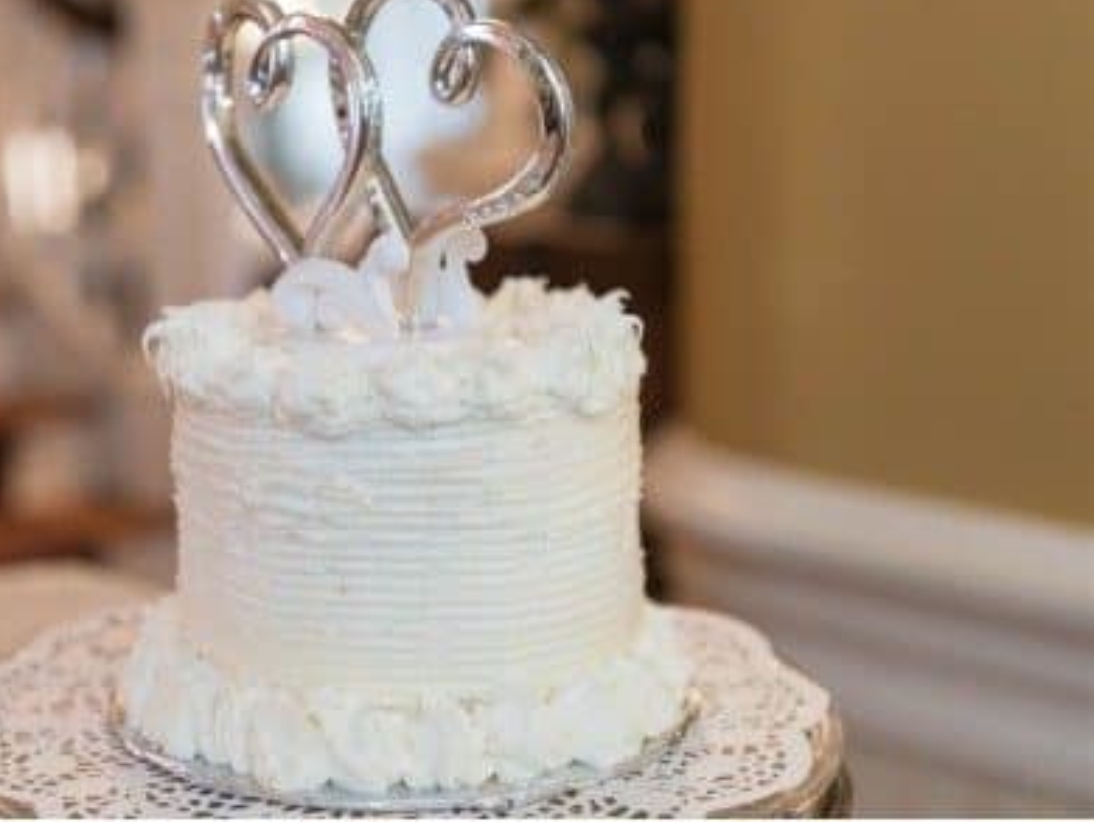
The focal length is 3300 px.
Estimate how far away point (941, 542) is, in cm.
173.9
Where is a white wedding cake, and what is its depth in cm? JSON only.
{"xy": [399, 467], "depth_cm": 113.0}
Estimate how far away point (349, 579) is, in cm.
113.5
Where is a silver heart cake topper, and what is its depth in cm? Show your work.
Pixel: (402, 242)
Edges: (352, 1), (424, 329)
Size in the image = √((424 − 352)² + (329 − 1)²) = 336 px
Actual size ≈ 12.2 cm
Distance from the camera = focal length × actual size / size in the image = 3300 × 12.2 / 336 = 119.8 cm
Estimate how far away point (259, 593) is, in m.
1.158
